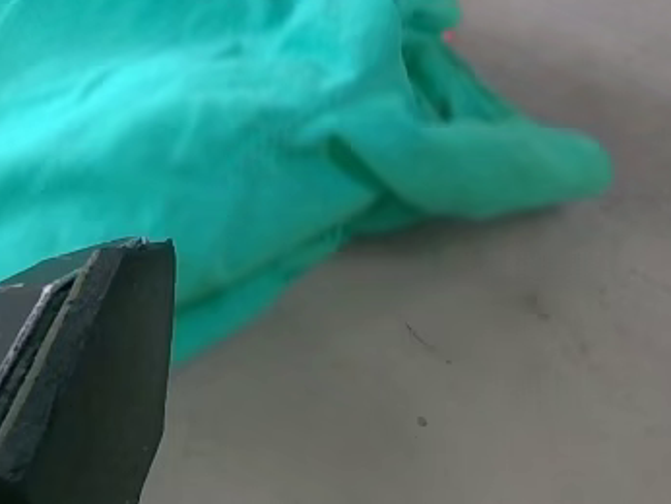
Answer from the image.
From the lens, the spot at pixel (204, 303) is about 6.4 in away.
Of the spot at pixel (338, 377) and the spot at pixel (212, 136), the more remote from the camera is the spot at pixel (338, 377).
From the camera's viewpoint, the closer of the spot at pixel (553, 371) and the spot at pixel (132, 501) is the spot at pixel (132, 501).
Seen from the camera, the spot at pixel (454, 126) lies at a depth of 7.6 in.
